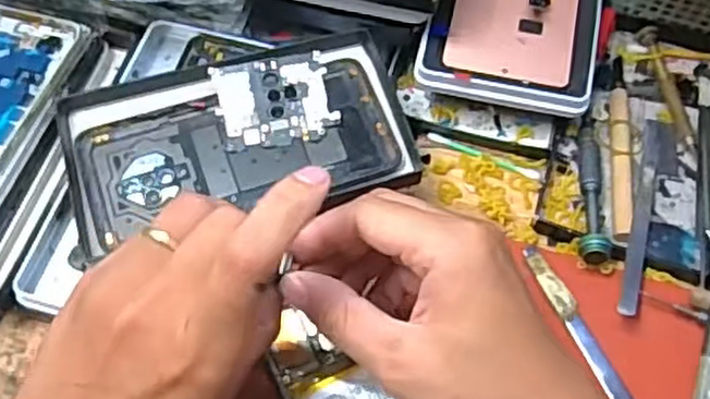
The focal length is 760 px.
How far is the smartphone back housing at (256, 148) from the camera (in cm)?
40.8
